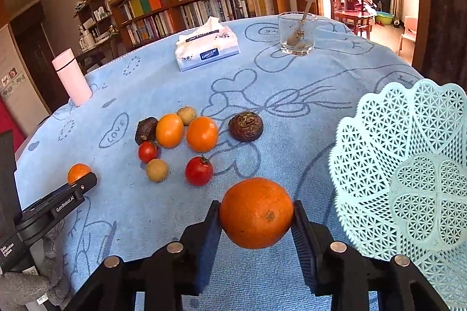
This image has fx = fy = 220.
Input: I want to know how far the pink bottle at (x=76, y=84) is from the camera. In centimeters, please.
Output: About 40.4 centimeters.
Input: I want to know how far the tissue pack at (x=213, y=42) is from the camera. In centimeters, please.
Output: About 37.8 centimeters.
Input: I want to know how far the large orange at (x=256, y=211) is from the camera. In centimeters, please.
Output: About 9.8 centimeters.
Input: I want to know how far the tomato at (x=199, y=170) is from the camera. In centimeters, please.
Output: About 20.2 centimeters.
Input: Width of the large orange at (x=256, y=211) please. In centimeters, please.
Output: About 3.7 centimeters.
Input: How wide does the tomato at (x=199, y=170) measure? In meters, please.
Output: About 0.027 meters.
